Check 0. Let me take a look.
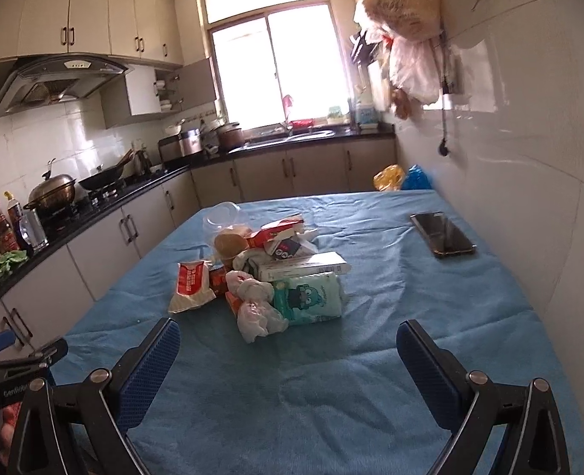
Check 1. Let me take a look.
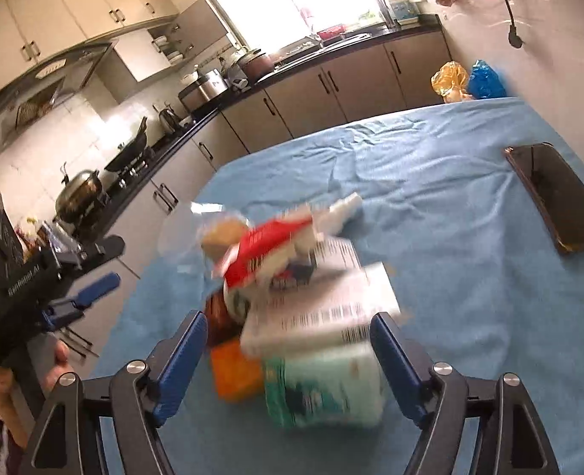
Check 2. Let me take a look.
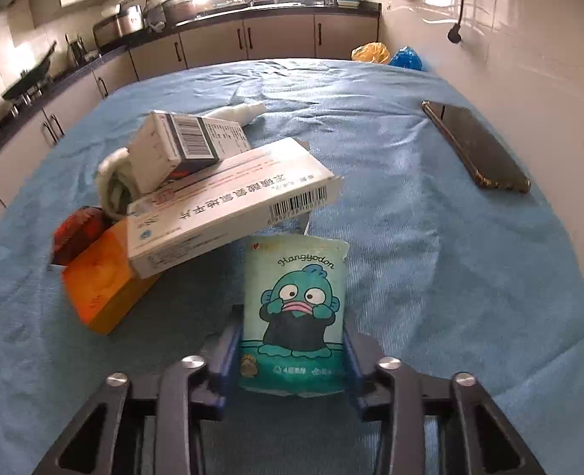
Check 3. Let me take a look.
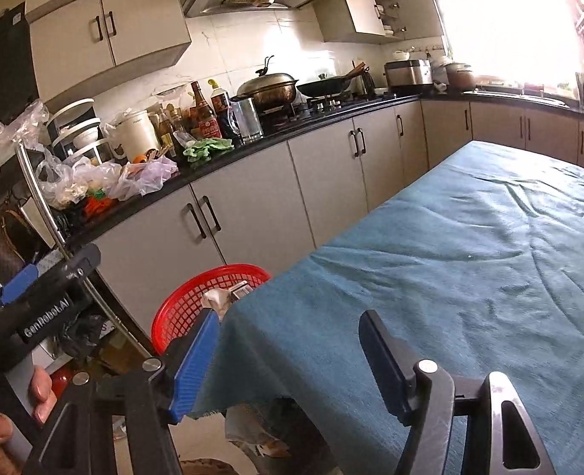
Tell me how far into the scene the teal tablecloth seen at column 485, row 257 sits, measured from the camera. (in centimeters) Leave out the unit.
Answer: 21.7
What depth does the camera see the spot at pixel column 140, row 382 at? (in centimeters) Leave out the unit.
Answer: 6.4
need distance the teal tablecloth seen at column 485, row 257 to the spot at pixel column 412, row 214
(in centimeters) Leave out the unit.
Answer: 11.7
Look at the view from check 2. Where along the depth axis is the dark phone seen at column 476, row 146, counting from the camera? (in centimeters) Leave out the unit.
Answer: 21.7
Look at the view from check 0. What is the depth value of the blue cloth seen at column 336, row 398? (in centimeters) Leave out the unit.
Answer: 20.0
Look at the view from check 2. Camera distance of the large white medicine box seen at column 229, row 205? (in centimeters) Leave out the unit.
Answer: 12.0
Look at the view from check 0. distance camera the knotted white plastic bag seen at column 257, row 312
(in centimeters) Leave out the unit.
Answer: 25.9
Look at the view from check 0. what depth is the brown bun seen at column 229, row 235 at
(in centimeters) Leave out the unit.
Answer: 41.2
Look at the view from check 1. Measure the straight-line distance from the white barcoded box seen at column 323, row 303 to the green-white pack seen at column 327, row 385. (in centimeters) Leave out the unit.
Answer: 5.9
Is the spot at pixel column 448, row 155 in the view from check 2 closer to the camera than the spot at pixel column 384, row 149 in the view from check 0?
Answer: yep
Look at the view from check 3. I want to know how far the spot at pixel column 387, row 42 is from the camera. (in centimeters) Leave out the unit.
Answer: 167.0
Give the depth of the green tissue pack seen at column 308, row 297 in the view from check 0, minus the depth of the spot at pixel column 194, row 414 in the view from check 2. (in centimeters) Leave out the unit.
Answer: 23.0
